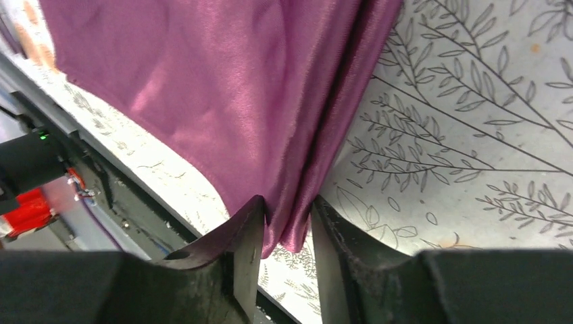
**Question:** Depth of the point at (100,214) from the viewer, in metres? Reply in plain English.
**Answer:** From the viewpoint of this photo, the point at (100,214) is 0.440 m away.

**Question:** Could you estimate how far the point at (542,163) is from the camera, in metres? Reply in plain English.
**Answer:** The distance between the lens and the point at (542,163) is 0.087 m.

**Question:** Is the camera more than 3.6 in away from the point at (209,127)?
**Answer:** Yes.

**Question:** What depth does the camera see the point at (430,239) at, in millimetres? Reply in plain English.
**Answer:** From the lens, the point at (430,239) is about 124 mm away.

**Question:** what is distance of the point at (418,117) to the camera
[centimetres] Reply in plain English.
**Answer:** The depth of the point at (418,117) is 10.2 cm.

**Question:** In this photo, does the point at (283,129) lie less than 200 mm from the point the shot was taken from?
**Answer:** Yes.

